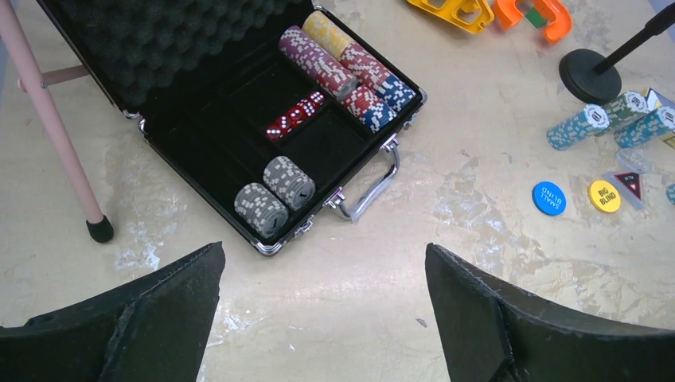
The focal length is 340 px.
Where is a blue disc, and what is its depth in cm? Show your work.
Pixel: (549, 199)
Edges: (549, 181), (549, 215)
Apparent size = 215 - 181 = 34 px
True size ≈ 5.0 cm
Distance = focal length × true size / apparent size = 340 × 5.0 / 34 = 50.0 cm
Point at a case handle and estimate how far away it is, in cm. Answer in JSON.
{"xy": [350, 214], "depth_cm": 40.3}
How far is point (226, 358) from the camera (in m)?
0.338
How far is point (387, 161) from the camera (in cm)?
44.8
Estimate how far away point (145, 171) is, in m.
0.383
